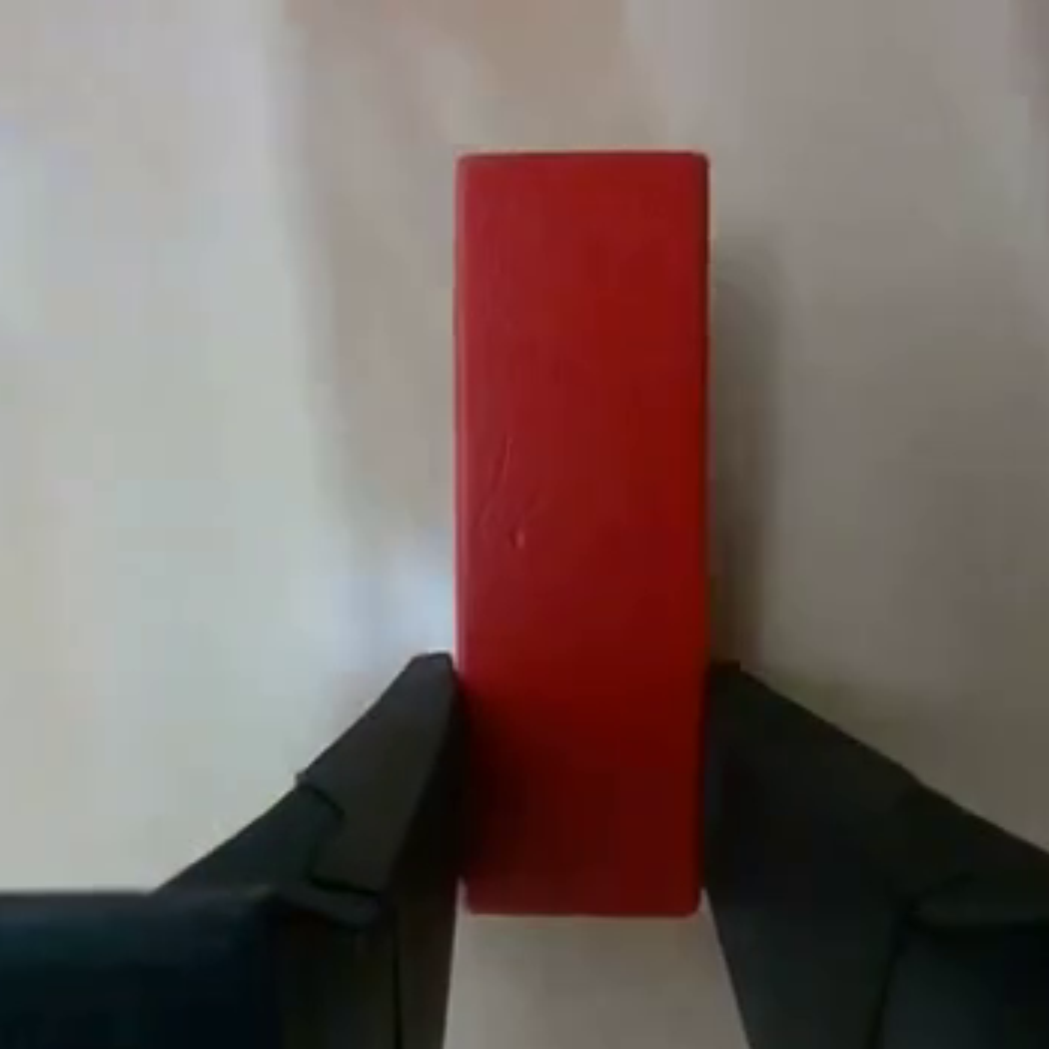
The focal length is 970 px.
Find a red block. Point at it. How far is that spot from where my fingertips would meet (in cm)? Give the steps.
Where the fingertips would meet: pixel (575, 718), depth ≈ 11.0 cm
Red block: pixel (579, 223), depth ≈ 9.4 cm
Ahead = object depth − fingertip depth = 9.4 − 11.0 = -1.6 cm
Right of the fingertips ≈ -0.1 cm
Down from the fingertips ≈ -5.1 cm
Distance = √(ahead² + right² + down²) = √((-1.6)² + (-0.1)² + (-5.1)²) = 5.3 cm
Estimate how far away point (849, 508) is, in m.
0.110
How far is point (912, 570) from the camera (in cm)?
10.8
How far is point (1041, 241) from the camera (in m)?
0.107
